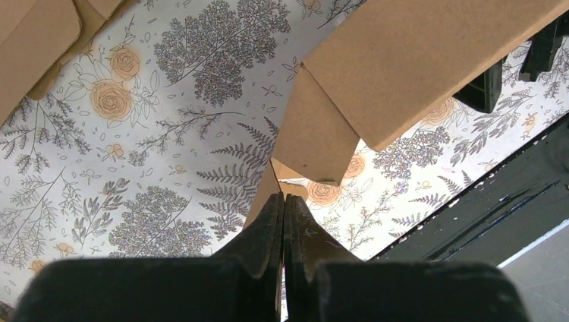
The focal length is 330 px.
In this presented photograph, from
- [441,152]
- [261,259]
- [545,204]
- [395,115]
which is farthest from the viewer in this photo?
[545,204]

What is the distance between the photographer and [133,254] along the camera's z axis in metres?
0.391

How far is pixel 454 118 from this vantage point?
340 mm

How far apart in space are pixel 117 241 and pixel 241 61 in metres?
0.254

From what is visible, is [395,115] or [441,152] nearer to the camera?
[395,115]

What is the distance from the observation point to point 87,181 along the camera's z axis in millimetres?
355

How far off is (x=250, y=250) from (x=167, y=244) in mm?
342

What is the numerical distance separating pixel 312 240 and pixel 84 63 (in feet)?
1.042

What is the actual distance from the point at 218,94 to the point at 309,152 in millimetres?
195

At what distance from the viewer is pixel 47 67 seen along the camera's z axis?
0.896 feet

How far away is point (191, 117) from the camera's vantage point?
33.2 centimetres

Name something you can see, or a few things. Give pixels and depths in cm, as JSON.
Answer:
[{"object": "floral cloth", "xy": [191, 118], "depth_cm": 33.3}, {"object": "paper box", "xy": [433, 42], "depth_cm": 12.6}]

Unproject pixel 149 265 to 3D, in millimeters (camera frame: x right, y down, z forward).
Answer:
(-13, 10, 33)

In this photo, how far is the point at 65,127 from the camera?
332 millimetres

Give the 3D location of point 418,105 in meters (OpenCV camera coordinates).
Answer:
(0.053, -0.022, 0.128)

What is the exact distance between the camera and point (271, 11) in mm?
297

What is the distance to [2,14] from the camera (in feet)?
0.934

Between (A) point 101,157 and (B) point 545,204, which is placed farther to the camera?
(B) point 545,204
